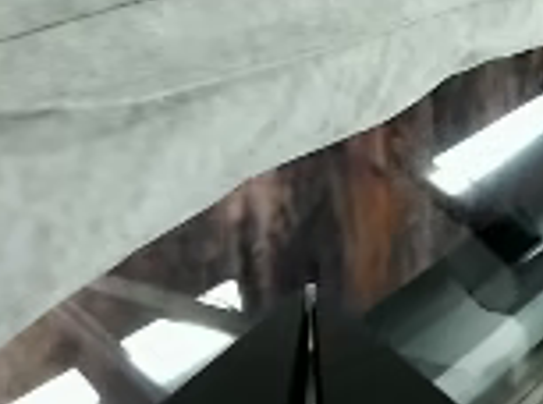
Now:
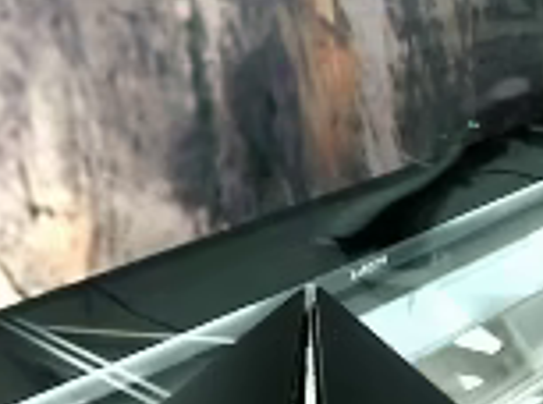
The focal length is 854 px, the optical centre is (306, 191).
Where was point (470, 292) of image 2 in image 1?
[473, 366]
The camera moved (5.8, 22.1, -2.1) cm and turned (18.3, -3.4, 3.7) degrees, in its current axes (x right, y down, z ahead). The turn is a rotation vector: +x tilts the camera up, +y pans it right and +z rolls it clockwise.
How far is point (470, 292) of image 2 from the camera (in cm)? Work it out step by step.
Same point in image 1: (473, 366)
Lens distortion: small
Corrected for the turn = (473, 366) rotated by (-18.3, 3.4, -3.7) degrees = (574, 672)
Shift in y = 672 − 292 = 380 px
Pixels from centre = 672 − 191 = 481 px
Depth = (focal length × move down − pixels from centre × move ahead) ÷ shift = (854 × 22.1 − 481 × (-2.1)) ÷ 380 = (18873.4 − (-1010.1)) ÷ 380 = 19883.5 ÷ 380 = 52.3 cm
